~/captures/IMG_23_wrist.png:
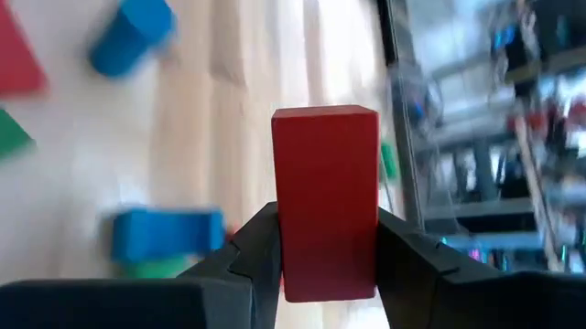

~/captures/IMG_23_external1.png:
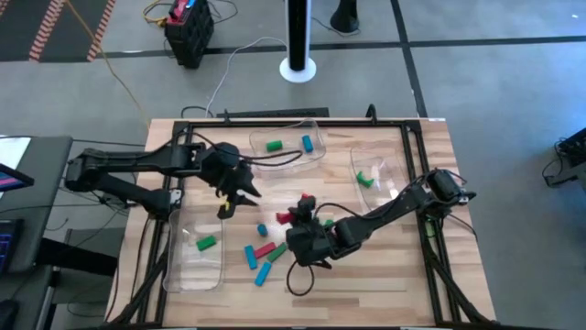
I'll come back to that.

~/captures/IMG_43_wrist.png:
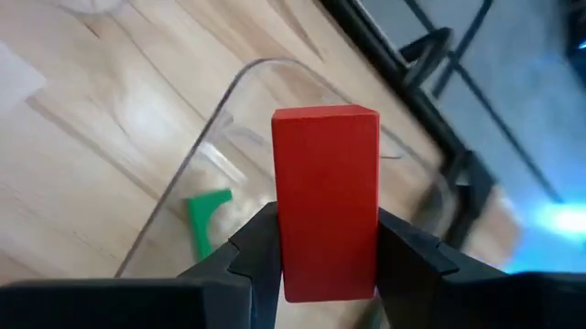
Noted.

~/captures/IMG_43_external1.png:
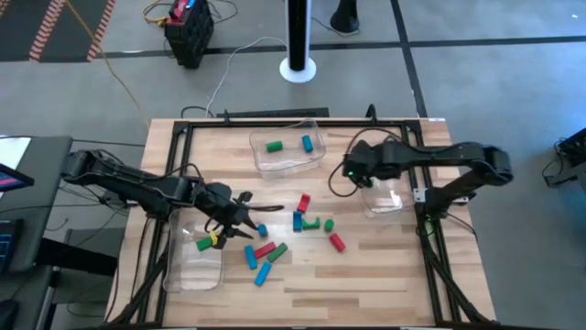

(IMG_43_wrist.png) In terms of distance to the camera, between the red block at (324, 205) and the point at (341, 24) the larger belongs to the point at (341, 24).
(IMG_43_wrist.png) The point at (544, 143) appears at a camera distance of 91 in.
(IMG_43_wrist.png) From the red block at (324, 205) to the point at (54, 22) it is 9 in.
